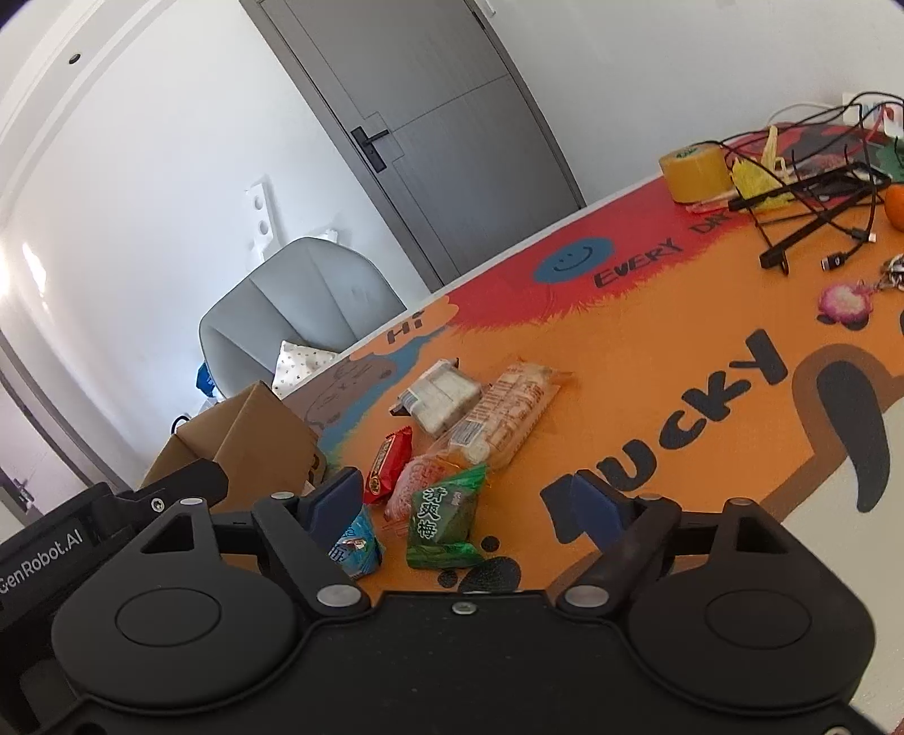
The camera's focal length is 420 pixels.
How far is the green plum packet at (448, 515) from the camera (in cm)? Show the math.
True span ≈ 3.3 cm
Endpoints: (411, 514), (473, 517)
Span in the image = √((473 - 411)² + (517 - 514)²) = 62 px
Depth = focal length · true span / span in the image = 420 · 3.3 / 62 = 22.4 cm
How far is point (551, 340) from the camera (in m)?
0.336
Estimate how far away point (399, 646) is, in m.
0.047
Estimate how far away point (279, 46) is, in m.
1.301
